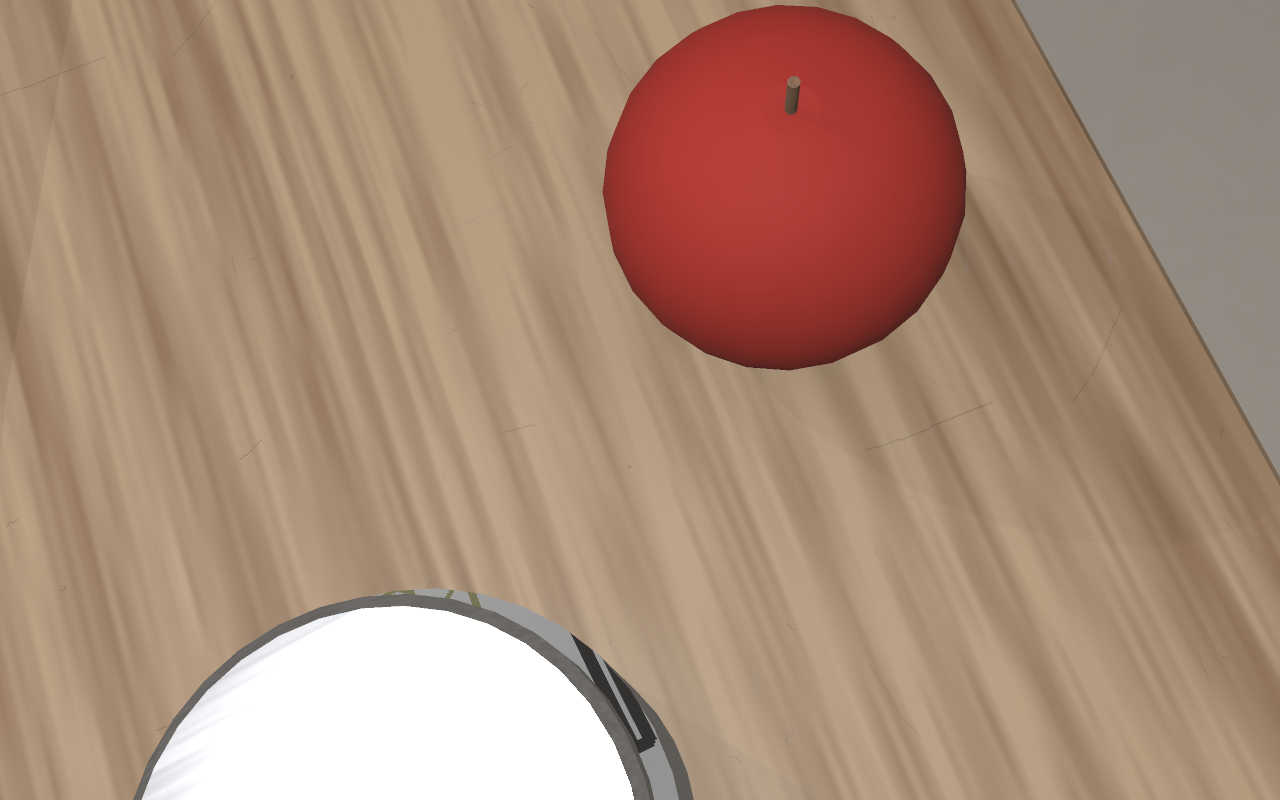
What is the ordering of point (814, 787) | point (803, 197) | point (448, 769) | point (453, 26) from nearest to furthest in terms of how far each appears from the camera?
1. point (448, 769)
2. point (803, 197)
3. point (814, 787)
4. point (453, 26)

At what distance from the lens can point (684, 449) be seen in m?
0.306

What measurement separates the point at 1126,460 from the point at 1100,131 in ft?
3.272

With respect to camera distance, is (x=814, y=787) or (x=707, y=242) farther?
(x=814, y=787)

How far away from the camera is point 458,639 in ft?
0.590

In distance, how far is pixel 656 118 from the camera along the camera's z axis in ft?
0.849

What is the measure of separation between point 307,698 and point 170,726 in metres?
0.021

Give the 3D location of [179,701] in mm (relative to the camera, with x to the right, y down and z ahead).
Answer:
(-108, 71, 296)

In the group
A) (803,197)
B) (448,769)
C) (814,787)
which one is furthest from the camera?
(814,787)

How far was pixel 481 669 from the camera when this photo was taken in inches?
7.02

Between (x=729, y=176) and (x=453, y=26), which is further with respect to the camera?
(x=453, y=26)

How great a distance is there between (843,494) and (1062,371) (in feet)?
0.202

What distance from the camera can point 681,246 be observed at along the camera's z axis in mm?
255

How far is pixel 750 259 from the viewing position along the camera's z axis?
0.250 meters

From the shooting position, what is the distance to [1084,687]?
28.5 centimetres

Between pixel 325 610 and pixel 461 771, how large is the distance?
3.1 centimetres

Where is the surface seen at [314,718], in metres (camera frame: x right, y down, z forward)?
(-0.046, 0.045, 0.178)

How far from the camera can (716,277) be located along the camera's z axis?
0.835ft

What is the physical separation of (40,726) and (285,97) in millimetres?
170

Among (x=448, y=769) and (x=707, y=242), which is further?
(x=707, y=242)

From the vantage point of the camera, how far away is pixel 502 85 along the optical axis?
337 millimetres

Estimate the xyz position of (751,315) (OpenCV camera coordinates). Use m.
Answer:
(0.023, -0.017, 0.258)

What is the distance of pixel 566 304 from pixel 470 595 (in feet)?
0.426
